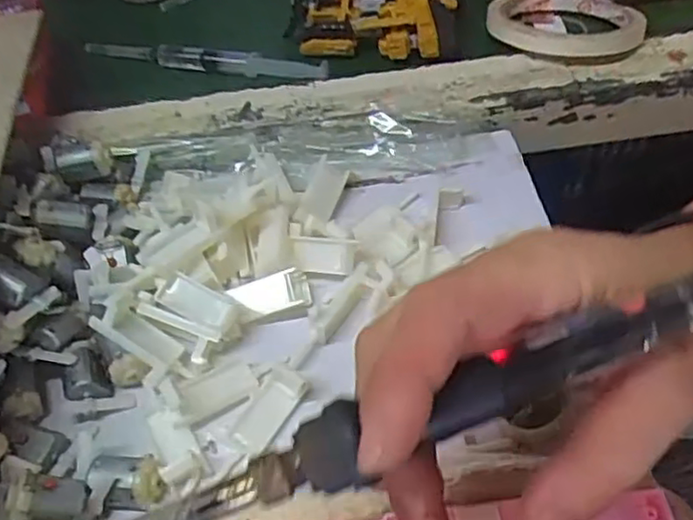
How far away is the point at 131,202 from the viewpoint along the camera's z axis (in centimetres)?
37.7

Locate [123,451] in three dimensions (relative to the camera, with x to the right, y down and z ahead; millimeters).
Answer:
(-98, 84, 305)

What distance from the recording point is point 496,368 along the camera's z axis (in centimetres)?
17.5

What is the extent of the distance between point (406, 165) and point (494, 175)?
0.165ft

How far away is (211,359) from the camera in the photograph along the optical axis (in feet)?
1.076

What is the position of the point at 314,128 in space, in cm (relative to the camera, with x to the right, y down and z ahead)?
(-1.9, -7.8, 40.5)

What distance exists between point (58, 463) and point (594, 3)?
43.9 cm

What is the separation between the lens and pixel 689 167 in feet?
1.565

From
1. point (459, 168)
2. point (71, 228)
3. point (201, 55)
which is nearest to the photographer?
point (71, 228)

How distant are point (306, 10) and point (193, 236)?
21.7cm

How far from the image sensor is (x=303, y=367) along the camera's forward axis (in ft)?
1.058

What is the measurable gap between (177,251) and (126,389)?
6.9cm

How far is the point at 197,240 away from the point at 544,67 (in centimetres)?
24.3

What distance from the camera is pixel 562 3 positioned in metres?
0.484

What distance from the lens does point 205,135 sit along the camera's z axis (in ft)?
1.337

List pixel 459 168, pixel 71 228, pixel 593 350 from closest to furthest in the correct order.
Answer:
1. pixel 593 350
2. pixel 71 228
3. pixel 459 168

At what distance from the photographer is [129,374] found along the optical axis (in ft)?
1.026

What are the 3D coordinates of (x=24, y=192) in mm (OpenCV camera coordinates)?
(-162, -34, 347)

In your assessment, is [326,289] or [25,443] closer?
[25,443]

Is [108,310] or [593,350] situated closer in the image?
[593,350]

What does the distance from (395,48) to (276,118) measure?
10.0cm

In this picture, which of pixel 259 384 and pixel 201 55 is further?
pixel 201 55

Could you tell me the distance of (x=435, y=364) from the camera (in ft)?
0.524
